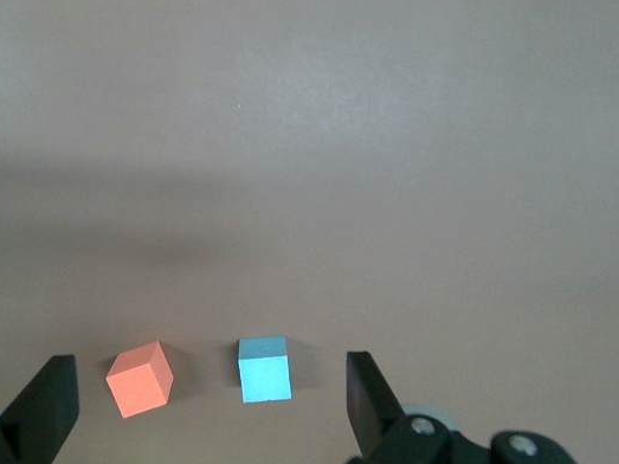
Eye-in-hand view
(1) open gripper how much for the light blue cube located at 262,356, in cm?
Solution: 5.9 centimetres
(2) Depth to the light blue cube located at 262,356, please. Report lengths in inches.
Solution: 22.6 inches
